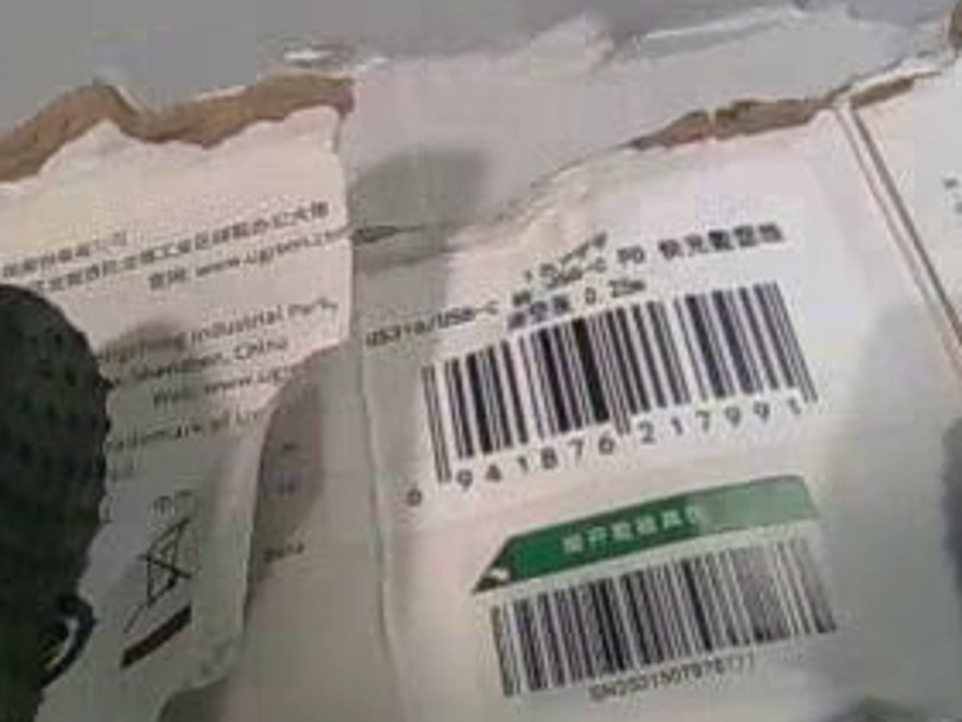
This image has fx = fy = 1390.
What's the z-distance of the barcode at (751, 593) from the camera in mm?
103 mm
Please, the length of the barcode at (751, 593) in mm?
25 mm
